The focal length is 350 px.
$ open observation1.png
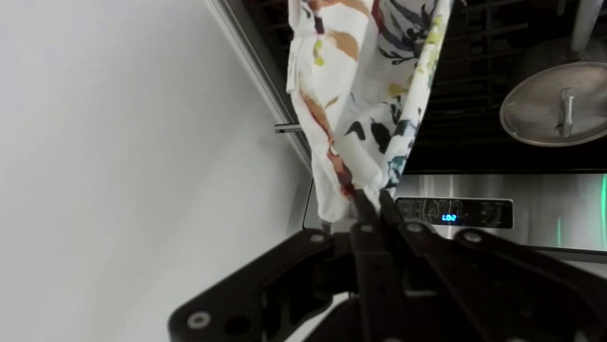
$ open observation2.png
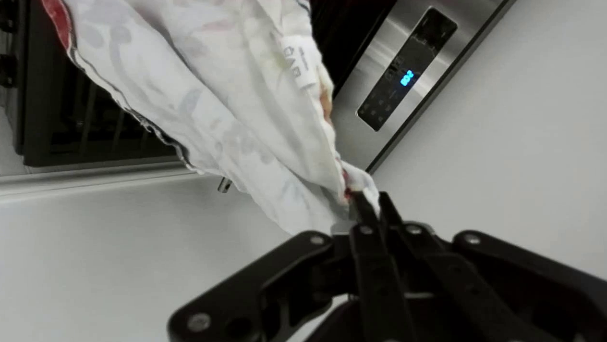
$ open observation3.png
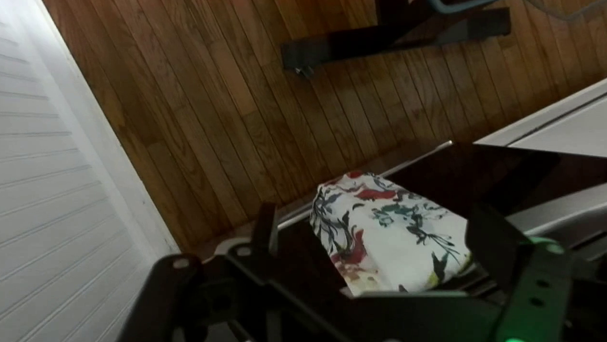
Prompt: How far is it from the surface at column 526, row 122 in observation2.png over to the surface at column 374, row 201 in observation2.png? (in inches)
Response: ~24.7 inches

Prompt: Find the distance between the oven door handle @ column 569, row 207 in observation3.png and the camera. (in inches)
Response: ~13.5 inches

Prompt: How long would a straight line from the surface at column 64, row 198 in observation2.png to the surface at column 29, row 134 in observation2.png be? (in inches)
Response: ~6.6 inches

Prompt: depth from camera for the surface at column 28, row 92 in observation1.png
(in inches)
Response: ~18.7 inches

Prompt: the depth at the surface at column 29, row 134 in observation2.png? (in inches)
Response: ~21.6 inches

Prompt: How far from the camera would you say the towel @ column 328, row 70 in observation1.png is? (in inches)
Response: ~5.9 inches

